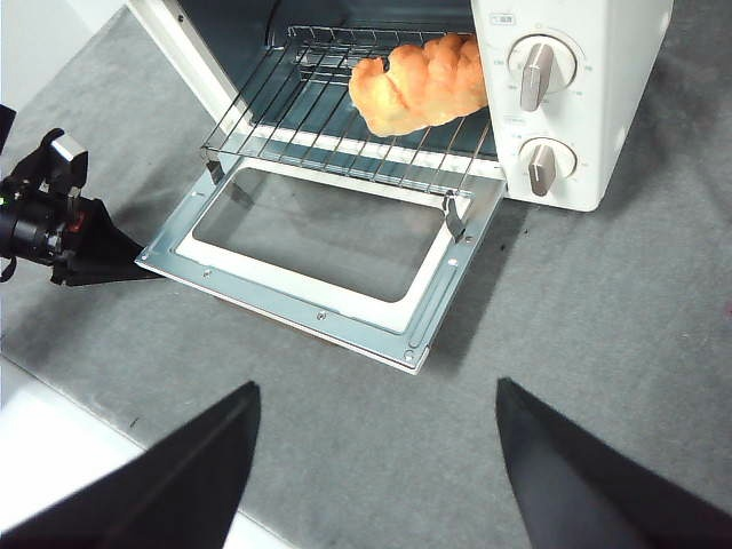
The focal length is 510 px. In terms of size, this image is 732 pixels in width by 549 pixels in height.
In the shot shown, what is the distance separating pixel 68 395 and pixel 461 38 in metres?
0.44

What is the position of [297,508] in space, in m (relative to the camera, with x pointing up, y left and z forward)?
(-0.159, 0.052, 0.350)

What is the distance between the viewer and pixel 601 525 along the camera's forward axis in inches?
2.94

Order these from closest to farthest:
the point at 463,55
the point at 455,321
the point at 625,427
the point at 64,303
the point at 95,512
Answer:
the point at 95,512 → the point at 625,427 → the point at 463,55 → the point at 455,321 → the point at 64,303

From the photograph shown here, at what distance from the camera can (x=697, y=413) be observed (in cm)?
30.6

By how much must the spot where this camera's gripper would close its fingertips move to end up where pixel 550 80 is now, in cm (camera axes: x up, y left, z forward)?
(13.4, -9.4, 15.8)

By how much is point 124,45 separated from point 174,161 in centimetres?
32.4

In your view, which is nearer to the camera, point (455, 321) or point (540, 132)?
point (540, 132)

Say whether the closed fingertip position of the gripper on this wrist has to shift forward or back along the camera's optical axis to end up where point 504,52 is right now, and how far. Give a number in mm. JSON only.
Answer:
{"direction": "forward", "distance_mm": 158}

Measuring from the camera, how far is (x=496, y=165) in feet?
1.23

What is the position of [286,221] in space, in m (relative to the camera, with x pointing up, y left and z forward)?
(0.050, 0.085, 0.493)

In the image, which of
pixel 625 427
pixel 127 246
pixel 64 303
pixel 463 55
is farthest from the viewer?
pixel 64 303

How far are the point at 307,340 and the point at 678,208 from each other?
29.6 centimetres

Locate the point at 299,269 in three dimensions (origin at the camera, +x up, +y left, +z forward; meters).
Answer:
(0.003, 0.068, 0.458)

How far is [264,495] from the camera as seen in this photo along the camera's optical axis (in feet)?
1.18

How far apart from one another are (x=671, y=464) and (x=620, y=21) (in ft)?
0.80

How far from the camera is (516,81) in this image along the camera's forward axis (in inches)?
11.61

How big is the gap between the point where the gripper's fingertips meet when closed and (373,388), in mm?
261

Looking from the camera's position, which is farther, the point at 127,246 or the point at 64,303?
the point at 64,303

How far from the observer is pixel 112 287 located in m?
0.52

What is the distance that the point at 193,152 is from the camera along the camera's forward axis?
23.30 inches

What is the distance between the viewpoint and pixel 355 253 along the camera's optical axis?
448 millimetres

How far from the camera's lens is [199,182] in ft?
1.64

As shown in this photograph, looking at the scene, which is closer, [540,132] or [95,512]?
[95,512]

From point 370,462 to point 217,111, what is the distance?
0.35 m

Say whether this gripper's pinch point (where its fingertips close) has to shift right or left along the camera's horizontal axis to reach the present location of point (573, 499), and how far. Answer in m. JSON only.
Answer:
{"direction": "right", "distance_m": 0.031}

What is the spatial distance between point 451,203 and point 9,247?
35.1cm
